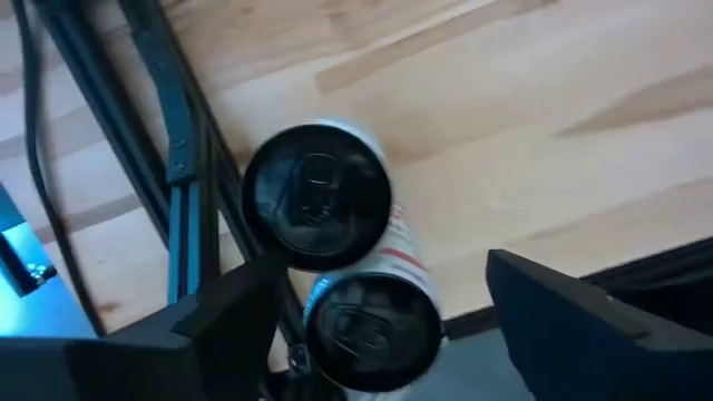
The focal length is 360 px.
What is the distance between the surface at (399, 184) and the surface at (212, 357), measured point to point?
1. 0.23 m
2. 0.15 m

1.

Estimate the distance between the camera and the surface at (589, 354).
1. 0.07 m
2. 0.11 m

1.

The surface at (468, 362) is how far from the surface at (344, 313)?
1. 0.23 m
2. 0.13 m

1.

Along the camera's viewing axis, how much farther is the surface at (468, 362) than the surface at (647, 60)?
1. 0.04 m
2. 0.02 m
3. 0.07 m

3.

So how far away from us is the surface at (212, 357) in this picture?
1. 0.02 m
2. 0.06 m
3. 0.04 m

2.

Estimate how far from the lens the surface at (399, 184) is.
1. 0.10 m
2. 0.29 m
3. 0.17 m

2.

